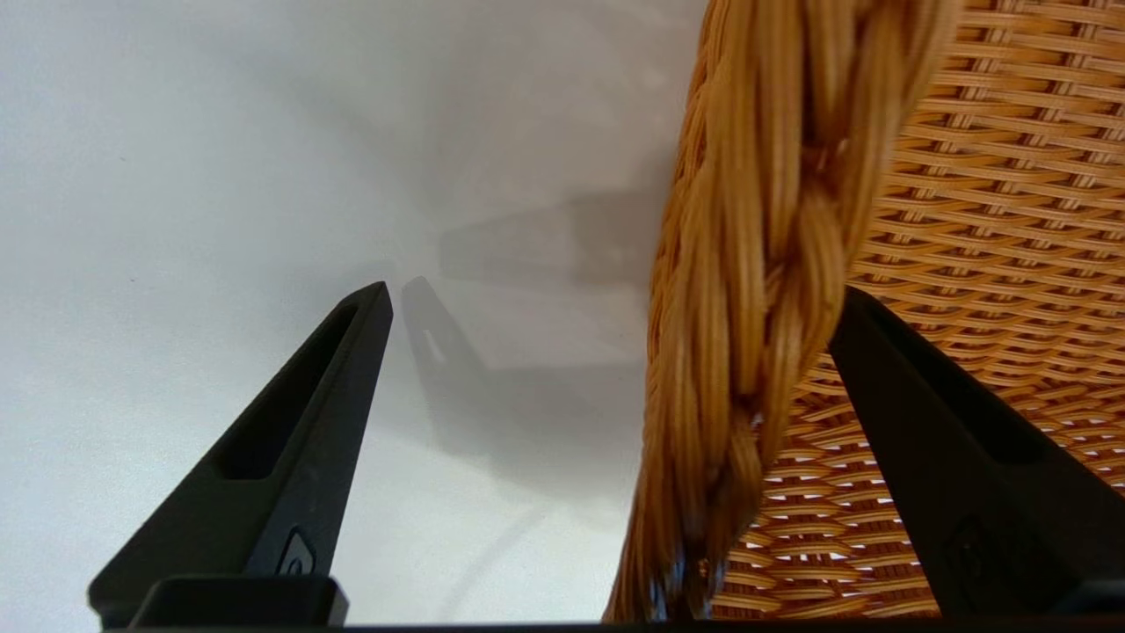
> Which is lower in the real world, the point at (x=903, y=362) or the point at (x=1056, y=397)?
The point at (x=1056, y=397).
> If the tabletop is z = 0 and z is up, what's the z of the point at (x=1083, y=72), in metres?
0.018 m.
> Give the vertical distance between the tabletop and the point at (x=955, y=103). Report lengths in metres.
0.016 m.
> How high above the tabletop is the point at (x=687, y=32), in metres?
0.000 m.
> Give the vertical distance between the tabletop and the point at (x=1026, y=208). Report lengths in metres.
0.019 m.
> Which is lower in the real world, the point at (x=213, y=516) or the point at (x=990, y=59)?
The point at (x=990, y=59).
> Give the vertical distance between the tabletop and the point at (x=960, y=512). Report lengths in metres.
0.094 m.
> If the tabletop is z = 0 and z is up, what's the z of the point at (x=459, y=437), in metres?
0.000 m.
